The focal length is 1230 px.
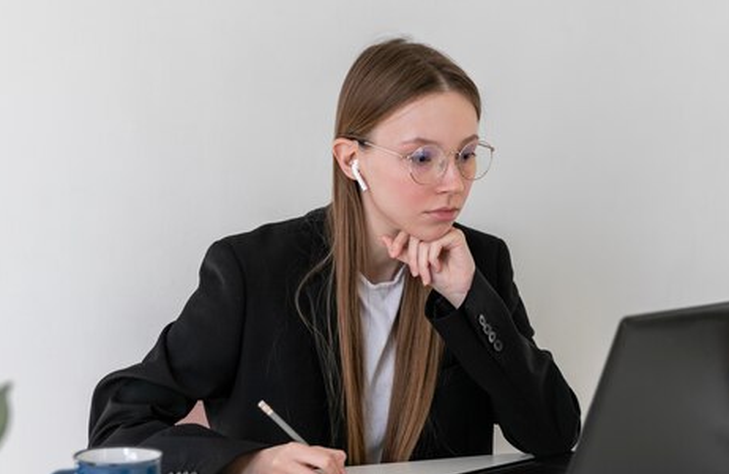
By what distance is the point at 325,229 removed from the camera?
218cm

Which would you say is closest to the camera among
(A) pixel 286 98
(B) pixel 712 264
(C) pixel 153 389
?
(C) pixel 153 389

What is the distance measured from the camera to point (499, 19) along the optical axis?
8.46ft

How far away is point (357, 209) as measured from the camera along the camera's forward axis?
84.6 inches

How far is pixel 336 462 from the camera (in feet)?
5.19

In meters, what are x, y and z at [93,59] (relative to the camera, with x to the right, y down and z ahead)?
(-0.49, -0.32, 2.21)

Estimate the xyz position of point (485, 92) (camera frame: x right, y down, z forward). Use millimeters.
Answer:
(255, -305, 2593)

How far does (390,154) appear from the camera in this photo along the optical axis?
6.64ft

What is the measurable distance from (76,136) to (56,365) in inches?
16.8

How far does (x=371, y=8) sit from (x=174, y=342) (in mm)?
826

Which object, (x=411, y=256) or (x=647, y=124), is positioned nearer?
(x=411, y=256)

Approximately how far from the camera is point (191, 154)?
232 cm

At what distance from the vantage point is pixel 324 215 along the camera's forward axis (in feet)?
7.26

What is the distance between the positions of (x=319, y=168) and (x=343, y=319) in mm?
449

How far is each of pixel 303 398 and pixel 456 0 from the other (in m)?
0.94

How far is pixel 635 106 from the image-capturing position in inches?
107

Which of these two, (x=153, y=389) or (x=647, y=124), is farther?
(x=647, y=124)

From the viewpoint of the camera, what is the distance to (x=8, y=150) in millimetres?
2167

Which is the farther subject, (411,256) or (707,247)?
(707,247)

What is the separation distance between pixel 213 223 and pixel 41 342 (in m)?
0.39

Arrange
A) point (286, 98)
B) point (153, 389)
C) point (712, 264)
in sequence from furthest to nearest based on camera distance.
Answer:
point (712, 264)
point (286, 98)
point (153, 389)

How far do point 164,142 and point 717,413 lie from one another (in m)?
1.19

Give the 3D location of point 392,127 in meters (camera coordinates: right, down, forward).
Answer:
(0.05, -0.18, 2.03)
